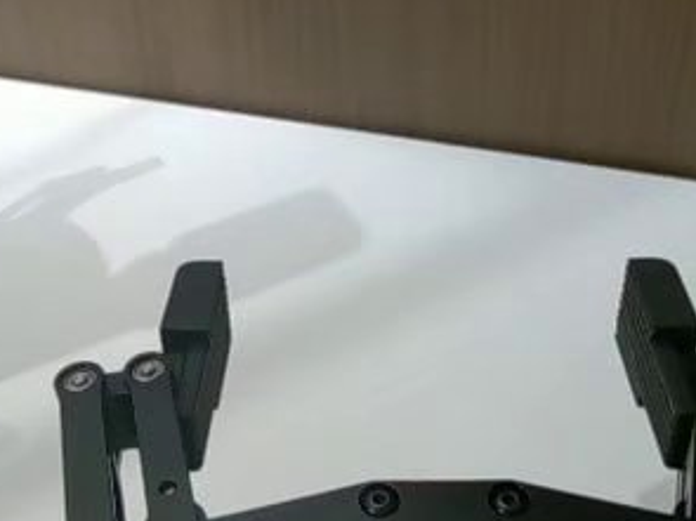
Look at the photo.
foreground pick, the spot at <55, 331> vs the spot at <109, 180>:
the spot at <55, 331>
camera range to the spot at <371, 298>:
0.36 m
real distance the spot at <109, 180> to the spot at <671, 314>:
0.32 m
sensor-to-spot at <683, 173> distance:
0.41 m
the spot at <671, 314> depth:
0.16 m
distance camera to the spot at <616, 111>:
0.41 m
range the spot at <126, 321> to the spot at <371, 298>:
0.09 m
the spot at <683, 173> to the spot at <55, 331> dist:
0.27 m
